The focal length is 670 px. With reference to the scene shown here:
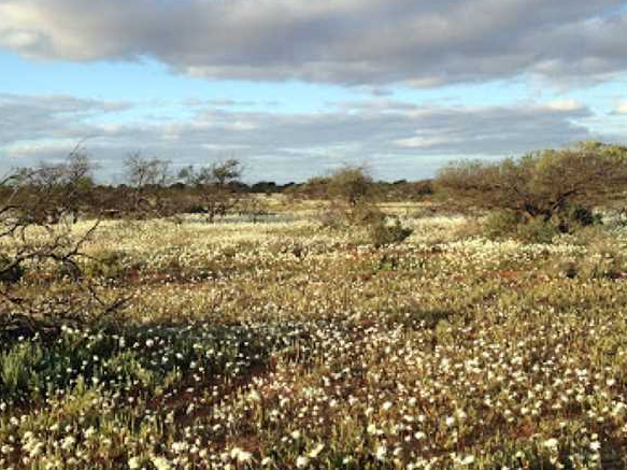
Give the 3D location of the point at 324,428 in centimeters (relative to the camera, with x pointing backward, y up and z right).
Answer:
(-667, -191, 10)

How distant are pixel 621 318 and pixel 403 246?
15408 millimetres

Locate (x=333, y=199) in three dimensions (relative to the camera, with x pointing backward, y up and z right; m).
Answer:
(-59.01, 3.10, 1.77)

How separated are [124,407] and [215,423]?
1057 millimetres

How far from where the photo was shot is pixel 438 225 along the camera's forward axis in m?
40.5

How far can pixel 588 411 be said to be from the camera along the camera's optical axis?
708 cm

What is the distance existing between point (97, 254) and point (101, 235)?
15.8m

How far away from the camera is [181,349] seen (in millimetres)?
9549

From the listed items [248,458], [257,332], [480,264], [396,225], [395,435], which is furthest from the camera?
[396,225]

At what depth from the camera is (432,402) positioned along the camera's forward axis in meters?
7.44

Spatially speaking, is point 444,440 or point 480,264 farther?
point 480,264

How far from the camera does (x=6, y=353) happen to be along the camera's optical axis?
877 cm

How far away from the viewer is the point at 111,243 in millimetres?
31923

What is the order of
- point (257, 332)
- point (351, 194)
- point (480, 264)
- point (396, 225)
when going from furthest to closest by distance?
point (351, 194)
point (396, 225)
point (480, 264)
point (257, 332)

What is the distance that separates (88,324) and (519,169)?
1066 inches

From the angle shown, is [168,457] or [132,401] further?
[132,401]

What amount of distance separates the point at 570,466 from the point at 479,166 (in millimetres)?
30609

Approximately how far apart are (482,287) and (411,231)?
1499 centimetres

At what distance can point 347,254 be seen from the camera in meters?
24.0

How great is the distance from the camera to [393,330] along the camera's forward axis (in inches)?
431

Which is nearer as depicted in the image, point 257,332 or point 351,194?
point 257,332

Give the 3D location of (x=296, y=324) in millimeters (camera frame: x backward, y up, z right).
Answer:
(-11541, -1525, -298)

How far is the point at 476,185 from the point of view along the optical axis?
33.0 m
